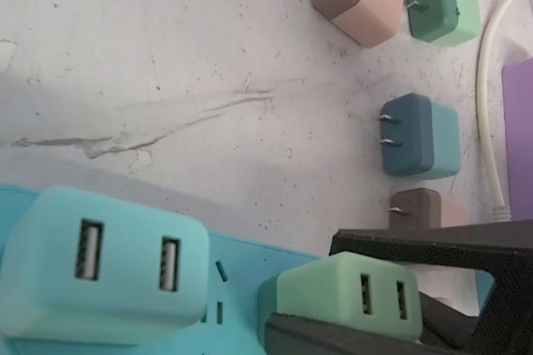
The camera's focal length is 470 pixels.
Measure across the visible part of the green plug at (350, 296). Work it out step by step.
Physical span ≈ 5.8 cm
Opposite edges: (259, 297), (420, 296)
Apparent span = √((420 - 259)² + (297 - 296)²) = 161 px
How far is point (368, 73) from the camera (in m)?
0.279
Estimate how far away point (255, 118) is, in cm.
22.5
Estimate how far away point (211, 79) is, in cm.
21.1
